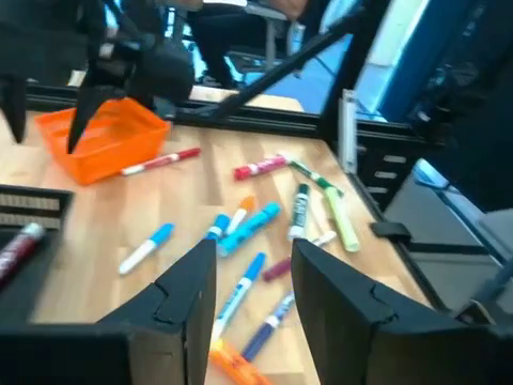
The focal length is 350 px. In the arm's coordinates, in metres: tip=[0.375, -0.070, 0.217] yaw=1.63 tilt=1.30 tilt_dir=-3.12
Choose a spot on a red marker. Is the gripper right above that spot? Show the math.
Red marker: pixel (171, 158)
Going straight down, the gripper lands: below the picture
Gap right in the picture ≈ -0.066 m
Gap up in the picture ≈ 0.383 m
Picture right, in the arm's axes = (cos(yaw), sin(yaw)) = (cos(1.63), sin(1.63)) = (-0.059, 0.998)
Picture up, in the arm's axes = (-sin(yaw), cos(yaw)) = (-0.998, -0.059)
Move = gap right · picture right + gap up · picture up = -0.066 · (-0.059, 0.998) + 0.383 · (-0.998, -0.059) = (-0.378, -0.088) m
Goal = tip + move = (0.375, -0.070) + (-0.378, -0.088) = (-0.003, -0.158) m
Distance to move = √((-0.378)² + (-0.088)²) = 0.388 m
Lined up (within 0.02 m)? 0.388 ≥ 0.02, so no
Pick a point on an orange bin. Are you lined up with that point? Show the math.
Orange bin: pixel (99, 154)
Going straight down, the gripper lands: below the picture
Gap right in the picture ≈ -0.148 m
Gap up in the picture ≈ 0.306 m
Picture right, in the arm's axes = (cos(yaw), sin(yaw)) = (cos(1.63), sin(1.63)) = (-0.059, 0.998)
Picture up, in the arm's axes = (-sin(yaw), cos(yaw)) = (-0.998, -0.059)
Move = gap right · picture right + gap up · picture up = -0.148 · (-0.059, 0.998) + 0.306 · (-0.998, -0.059) = (-0.297, -0.166) m
Goal = tip + move = (0.375, -0.070) + (-0.297, -0.166) = (0.078, -0.236) m
Distance to move = √((-0.297)² + (-0.166)²) = 0.340 m
Lined up (within 0.02 m)? 0.340 ≥ 0.02, so no
